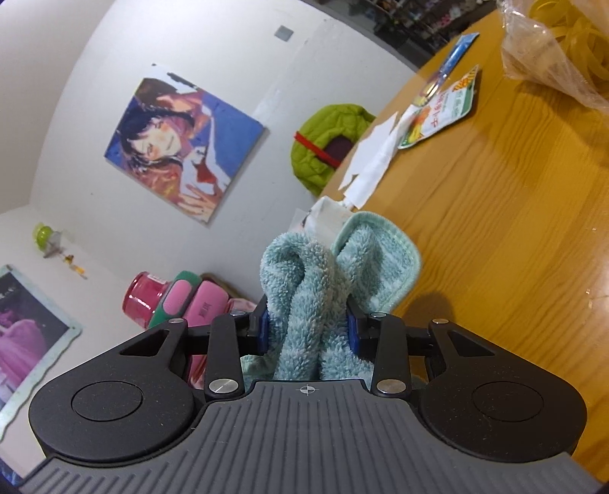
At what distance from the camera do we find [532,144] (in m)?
0.158

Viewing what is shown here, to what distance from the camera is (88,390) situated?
0.138 ft

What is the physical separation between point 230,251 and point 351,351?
66.10 inches

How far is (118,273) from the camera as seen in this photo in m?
1.678

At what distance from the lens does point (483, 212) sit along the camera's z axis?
7.31 inches

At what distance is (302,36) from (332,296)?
5.729ft

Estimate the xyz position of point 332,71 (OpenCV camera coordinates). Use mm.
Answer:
(124, -977, 1434)

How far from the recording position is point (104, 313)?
4.861 ft

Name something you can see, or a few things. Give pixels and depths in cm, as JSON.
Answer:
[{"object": "bunched teal towel", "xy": [305, 288], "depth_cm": 11.2}, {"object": "snack packet", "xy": [442, 110], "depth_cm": 32.2}]

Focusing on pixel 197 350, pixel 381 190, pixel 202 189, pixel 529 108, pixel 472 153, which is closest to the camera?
pixel 197 350

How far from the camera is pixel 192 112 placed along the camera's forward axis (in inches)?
56.38

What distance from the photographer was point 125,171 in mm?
1491

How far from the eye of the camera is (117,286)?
1.661m

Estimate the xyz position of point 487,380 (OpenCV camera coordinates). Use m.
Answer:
(0.043, 0.034, 0.053)

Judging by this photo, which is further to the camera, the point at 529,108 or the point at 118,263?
the point at 118,263

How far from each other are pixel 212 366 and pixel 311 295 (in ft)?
0.175

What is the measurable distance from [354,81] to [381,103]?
0.206 metres

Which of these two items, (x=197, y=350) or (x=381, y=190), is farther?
(x=381, y=190)
